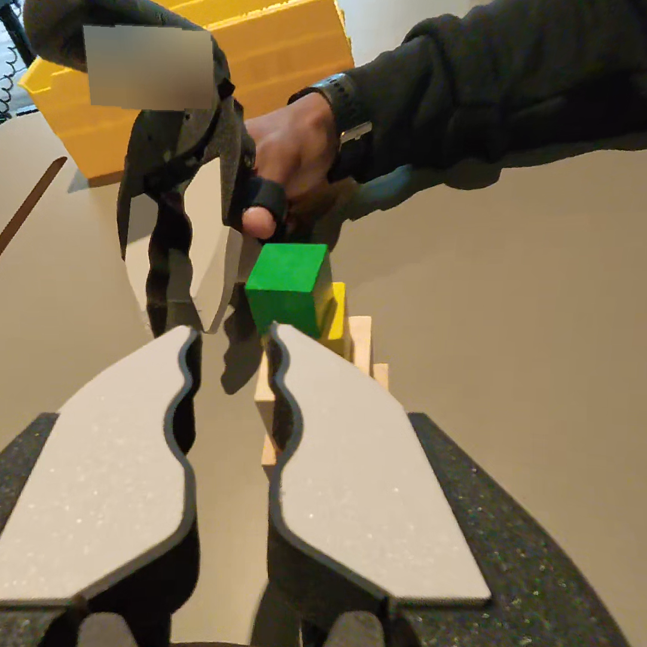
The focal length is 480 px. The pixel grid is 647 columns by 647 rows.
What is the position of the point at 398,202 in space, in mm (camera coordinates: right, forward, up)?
(50, 385, 87)

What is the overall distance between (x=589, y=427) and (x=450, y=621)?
8.24 inches

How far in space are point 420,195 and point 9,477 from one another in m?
0.360

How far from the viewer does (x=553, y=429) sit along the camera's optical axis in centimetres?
24.6

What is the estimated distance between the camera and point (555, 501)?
0.221 metres

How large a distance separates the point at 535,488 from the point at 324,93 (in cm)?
27.1

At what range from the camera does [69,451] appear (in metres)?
0.077

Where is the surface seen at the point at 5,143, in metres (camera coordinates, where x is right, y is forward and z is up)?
(-0.428, 0.604, 0.240)

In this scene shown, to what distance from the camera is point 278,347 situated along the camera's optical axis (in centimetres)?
12.0

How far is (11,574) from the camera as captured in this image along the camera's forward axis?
55 millimetres

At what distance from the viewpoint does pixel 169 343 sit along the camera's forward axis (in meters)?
0.113

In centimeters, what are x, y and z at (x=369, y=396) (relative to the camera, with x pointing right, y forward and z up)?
(0.9, 10.4, -1.6)

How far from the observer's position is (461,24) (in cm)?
36.6

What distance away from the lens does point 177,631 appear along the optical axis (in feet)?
0.625

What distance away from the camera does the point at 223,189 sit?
0.256 m
